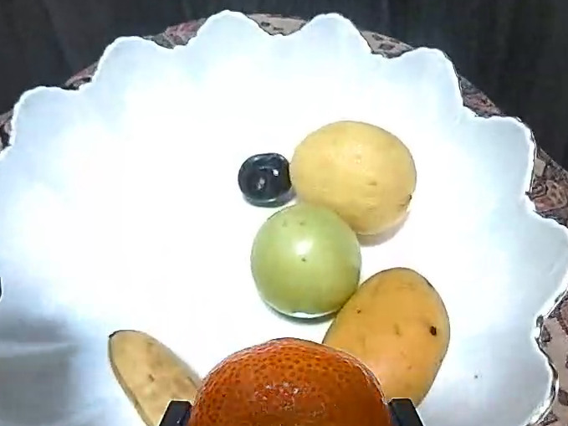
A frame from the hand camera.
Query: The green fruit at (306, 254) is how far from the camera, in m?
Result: 0.208 m
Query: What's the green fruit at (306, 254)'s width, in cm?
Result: 4.6 cm
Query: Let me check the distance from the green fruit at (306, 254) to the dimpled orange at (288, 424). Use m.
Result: 0.123 m
